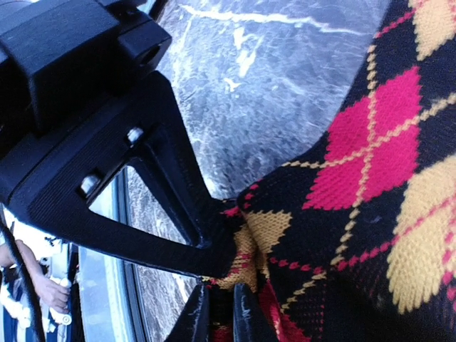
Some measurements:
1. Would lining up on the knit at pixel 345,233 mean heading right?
yes
